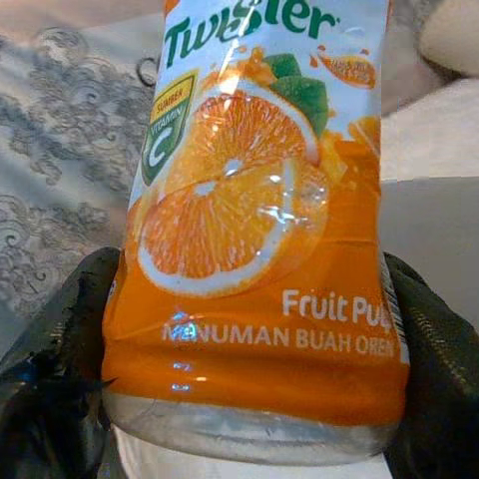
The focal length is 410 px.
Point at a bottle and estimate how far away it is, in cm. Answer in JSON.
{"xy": [255, 344], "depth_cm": 5.8}
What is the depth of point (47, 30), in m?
0.736
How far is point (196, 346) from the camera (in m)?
0.059
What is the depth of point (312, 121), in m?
0.070
